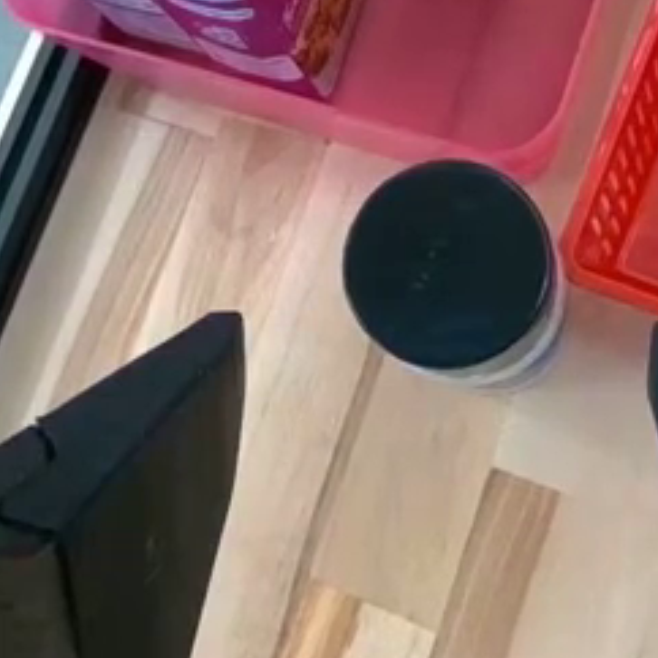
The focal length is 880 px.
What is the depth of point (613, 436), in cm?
27.3
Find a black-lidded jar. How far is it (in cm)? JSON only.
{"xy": [449, 267], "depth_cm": 18.3}
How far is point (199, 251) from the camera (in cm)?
32.2
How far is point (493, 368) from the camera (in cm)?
19.5
